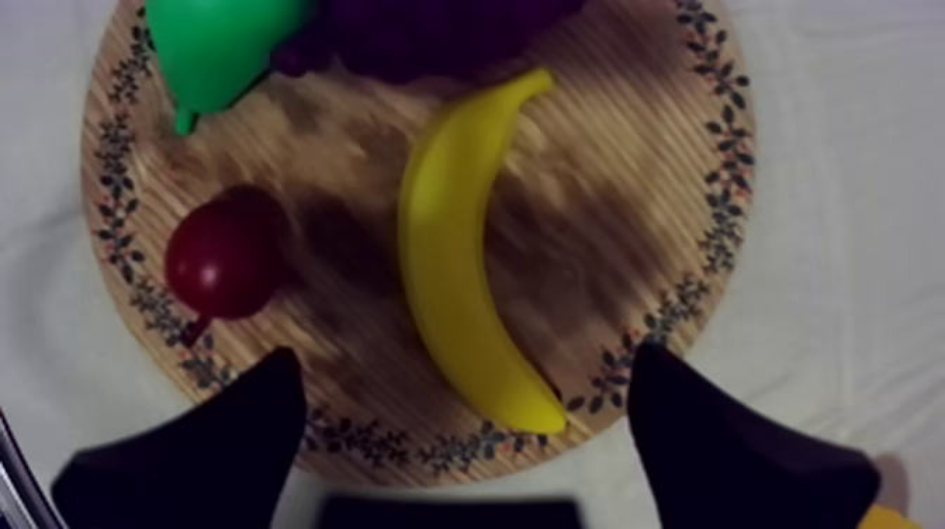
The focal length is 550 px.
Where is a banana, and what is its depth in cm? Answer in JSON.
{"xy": [457, 268], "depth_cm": 19.5}
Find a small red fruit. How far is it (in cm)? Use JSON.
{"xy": [225, 260], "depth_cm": 17.8}
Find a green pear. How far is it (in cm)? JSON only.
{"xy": [218, 51], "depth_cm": 16.3}
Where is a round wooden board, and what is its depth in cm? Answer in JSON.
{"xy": [605, 211], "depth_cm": 23.0}
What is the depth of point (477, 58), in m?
0.198
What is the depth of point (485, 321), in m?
0.201
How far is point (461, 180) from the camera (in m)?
0.193
